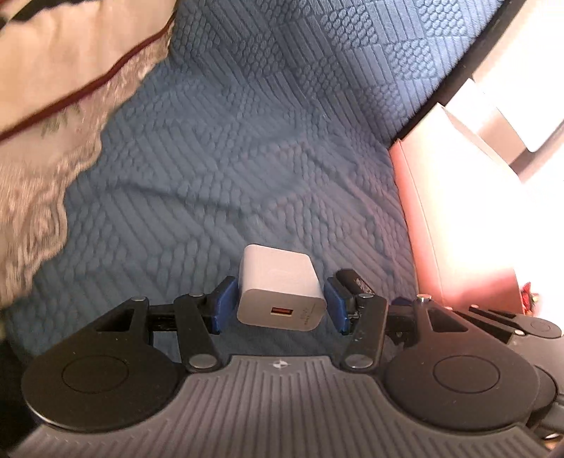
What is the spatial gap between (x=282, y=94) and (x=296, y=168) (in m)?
0.11

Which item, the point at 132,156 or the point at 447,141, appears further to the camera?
the point at 447,141

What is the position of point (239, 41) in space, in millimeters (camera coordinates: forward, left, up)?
(232, 43, 196)

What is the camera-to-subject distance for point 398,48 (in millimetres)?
227

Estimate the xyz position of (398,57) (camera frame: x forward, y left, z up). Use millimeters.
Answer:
(238, -137, 192)

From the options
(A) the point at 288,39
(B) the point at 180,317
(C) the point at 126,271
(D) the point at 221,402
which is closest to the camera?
(D) the point at 221,402

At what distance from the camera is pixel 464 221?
9.66 inches

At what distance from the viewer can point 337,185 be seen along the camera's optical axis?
0.901 ft

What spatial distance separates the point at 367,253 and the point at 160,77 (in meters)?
0.29

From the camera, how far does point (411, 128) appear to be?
1.062 ft

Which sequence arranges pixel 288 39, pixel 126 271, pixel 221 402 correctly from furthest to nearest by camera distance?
pixel 288 39, pixel 126 271, pixel 221 402

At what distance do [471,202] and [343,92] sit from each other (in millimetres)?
202

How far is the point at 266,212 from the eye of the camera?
227 mm

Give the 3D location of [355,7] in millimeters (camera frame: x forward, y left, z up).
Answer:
(191, -76, 220)

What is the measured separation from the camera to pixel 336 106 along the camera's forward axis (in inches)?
12.29

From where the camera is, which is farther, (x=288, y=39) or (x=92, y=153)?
(x=288, y=39)

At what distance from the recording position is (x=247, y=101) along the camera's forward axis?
0.906 ft

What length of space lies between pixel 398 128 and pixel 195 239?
30.2cm

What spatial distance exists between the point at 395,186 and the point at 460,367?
30.0cm

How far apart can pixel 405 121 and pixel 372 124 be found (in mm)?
49

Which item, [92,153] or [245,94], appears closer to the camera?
[92,153]

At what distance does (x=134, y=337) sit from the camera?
0.210ft

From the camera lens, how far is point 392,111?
308mm
